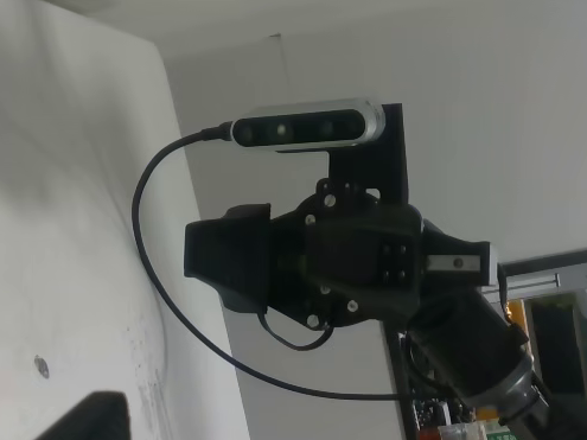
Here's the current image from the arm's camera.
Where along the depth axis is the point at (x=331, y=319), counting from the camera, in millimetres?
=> about 389 millimetres
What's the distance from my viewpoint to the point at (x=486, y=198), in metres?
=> about 0.84 metres
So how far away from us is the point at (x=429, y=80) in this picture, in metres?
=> about 0.84 metres
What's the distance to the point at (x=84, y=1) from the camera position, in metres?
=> about 0.63 metres
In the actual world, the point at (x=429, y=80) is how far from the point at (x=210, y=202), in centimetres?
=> about 30 centimetres
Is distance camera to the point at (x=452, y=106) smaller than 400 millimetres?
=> no
